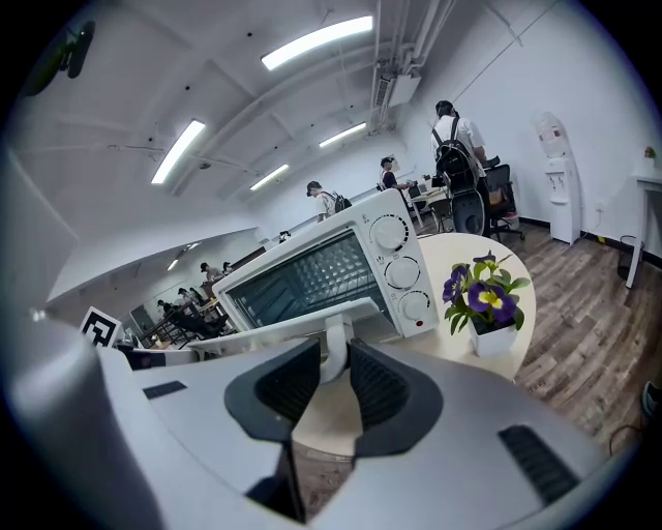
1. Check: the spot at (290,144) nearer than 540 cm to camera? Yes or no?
Yes.
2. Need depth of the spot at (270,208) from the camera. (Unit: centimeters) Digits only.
485.3
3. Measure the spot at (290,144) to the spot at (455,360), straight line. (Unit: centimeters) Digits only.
480.0
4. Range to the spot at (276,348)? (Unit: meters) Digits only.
0.085
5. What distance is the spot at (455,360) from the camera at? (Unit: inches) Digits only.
7.4
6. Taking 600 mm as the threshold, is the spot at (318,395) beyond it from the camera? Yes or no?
No.
